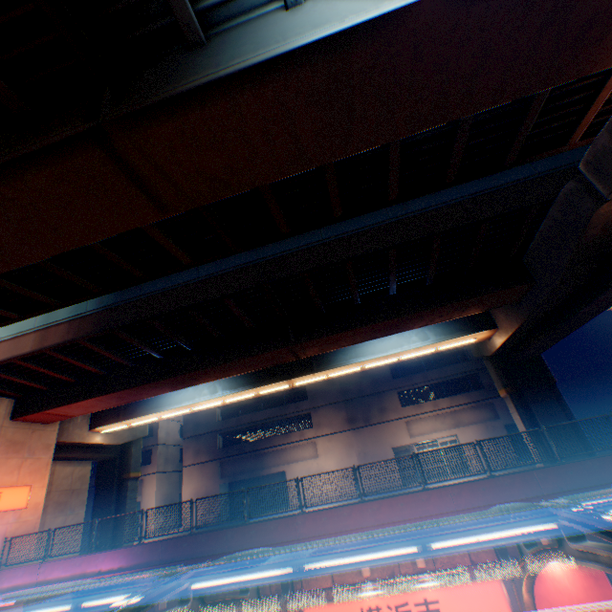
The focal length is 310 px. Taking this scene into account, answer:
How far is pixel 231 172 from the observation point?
6.10m

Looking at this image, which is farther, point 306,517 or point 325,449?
point 325,449

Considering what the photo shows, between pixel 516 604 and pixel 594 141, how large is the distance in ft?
47.2

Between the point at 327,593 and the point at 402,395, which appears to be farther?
the point at 402,395

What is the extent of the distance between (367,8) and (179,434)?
1788 inches

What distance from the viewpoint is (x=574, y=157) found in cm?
1145

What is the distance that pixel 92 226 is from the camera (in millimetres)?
6613

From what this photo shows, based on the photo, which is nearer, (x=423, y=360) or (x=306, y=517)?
(x=306, y=517)

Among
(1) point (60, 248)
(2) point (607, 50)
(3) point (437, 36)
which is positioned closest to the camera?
(3) point (437, 36)

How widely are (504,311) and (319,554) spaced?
51.4 ft

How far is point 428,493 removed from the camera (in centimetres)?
1152

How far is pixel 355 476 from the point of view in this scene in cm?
1285

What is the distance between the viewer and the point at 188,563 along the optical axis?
8.88 m

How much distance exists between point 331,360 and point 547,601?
12933 millimetres

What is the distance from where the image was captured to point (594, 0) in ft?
15.3

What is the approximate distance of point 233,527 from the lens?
1257 cm

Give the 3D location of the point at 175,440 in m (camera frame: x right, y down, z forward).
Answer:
(-16.81, 17.30, 39.41)

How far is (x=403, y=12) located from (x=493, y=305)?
538 inches

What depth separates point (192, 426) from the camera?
3656cm

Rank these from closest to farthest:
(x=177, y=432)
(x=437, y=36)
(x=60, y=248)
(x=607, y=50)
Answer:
(x=437, y=36) → (x=607, y=50) → (x=60, y=248) → (x=177, y=432)

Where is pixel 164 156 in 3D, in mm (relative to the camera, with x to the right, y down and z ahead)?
(-2569, -2726, 5574)

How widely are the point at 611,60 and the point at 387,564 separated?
48.8 ft

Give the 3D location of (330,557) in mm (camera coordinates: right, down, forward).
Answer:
(468, 4823, 5879)
